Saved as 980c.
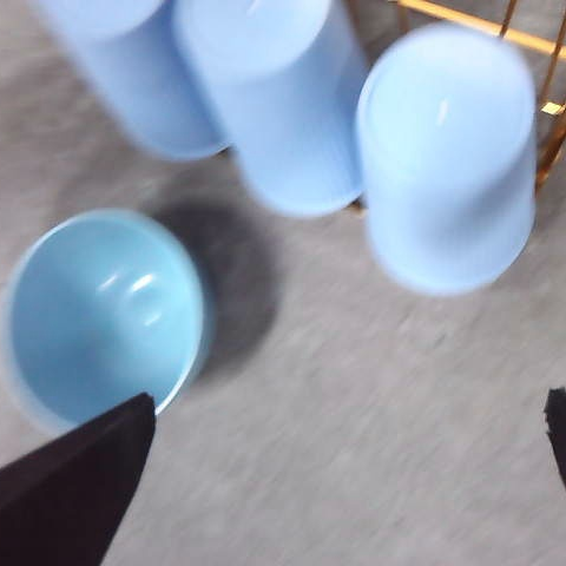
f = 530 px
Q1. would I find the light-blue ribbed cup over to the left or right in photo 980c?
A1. right

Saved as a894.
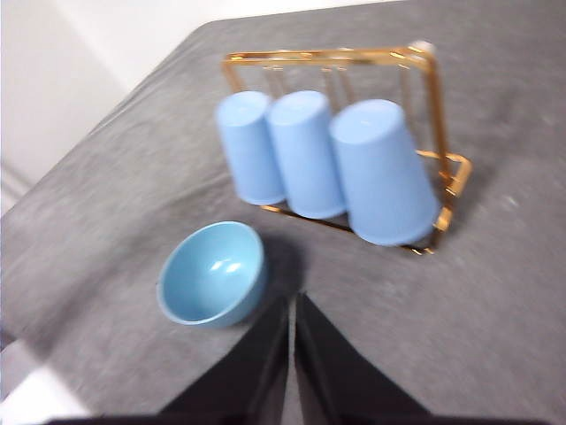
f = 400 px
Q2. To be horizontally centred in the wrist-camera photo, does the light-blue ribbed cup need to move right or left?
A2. left

